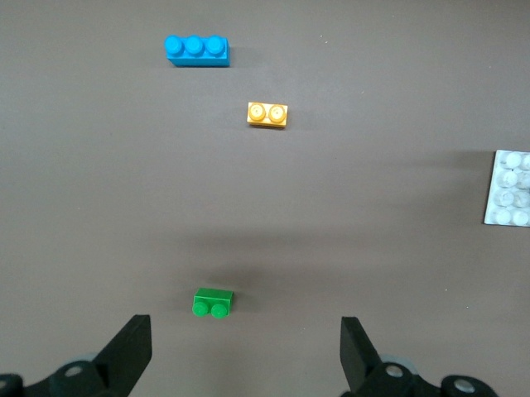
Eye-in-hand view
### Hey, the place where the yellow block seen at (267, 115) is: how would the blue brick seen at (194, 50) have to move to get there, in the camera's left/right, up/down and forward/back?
right by 11.0 cm, then down by 9.3 cm, then forward by 2.2 cm

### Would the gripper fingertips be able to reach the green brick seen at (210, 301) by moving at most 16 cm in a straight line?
nope

